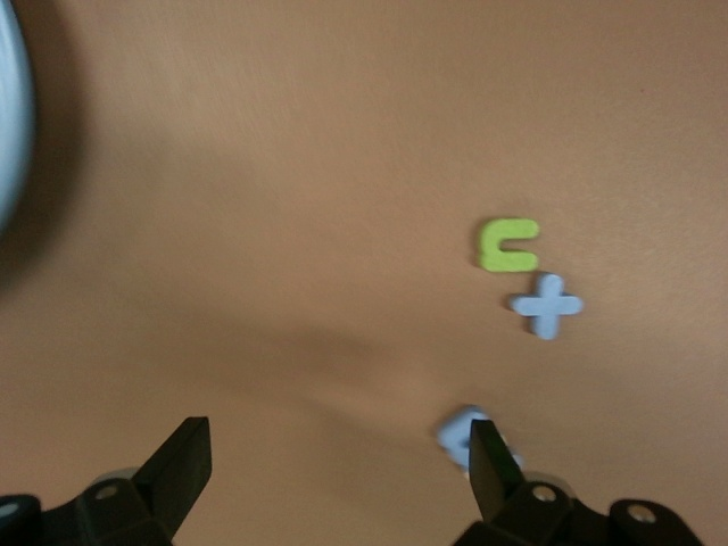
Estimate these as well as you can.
three-part gripper move to the blue plate at (16, 148) (inches) = 4.9 to the left, then 4.4 up, then 0.5 forward
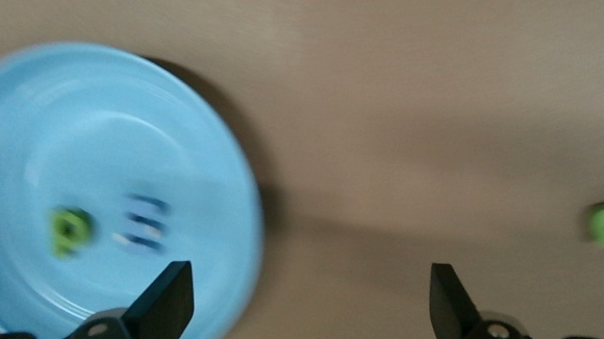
three-part gripper move to the blue plate at (107, 138) (inches) = 5.1 to the left, then 2.0 up, then 3.4 forward
